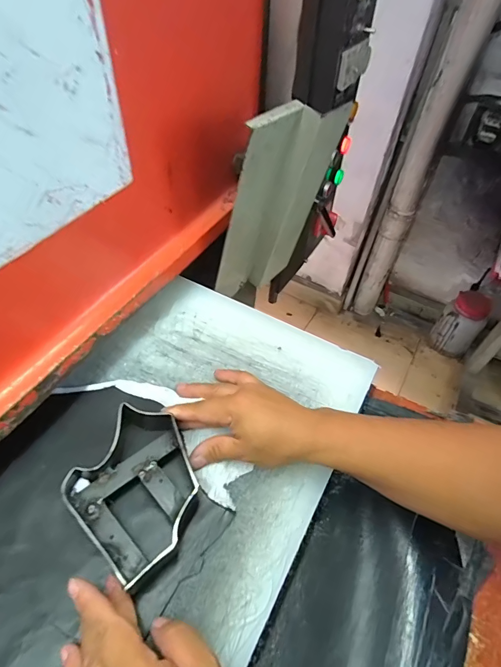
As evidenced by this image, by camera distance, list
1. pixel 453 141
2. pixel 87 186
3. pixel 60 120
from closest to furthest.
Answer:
1. pixel 60 120
2. pixel 87 186
3. pixel 453 141

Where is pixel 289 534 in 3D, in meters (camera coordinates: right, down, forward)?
(0.034, 0.175, 0.345)

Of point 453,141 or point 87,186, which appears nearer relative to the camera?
point 87,186

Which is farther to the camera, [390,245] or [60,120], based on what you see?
[390,245]

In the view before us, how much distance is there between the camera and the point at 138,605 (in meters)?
0.304

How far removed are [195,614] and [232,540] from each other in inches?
2.34

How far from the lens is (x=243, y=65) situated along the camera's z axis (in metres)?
0.486

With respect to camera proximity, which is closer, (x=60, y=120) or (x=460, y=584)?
(x=60, y=120)

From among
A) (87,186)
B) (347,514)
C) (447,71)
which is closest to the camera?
(87,186)

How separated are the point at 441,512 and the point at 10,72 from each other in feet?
1.459

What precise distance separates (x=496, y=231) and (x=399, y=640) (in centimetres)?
162.3

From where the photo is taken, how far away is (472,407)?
5.364ft

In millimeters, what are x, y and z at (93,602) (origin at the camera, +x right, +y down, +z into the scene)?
(-107, 182, 268)

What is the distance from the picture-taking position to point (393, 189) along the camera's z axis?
63.31 inches

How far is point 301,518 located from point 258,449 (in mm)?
74

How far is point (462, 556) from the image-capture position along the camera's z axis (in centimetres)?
35.5

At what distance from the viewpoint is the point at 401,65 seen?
4.122 feet

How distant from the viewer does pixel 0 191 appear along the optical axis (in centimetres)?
27.8

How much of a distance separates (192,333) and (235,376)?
9.4 centimetres

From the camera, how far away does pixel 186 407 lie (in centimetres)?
37.9

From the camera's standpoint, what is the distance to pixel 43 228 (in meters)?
0.321

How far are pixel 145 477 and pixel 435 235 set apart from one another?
168.7cm

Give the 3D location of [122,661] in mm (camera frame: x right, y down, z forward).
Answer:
(-79, 202, 244)
